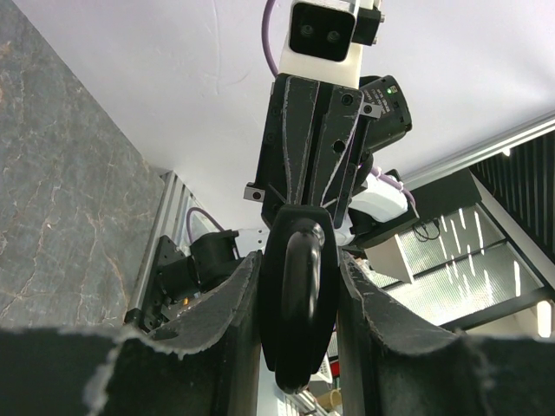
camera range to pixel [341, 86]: 252 mm
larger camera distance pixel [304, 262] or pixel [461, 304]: pixel [461, 304]
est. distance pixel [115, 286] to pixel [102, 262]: 39 mm
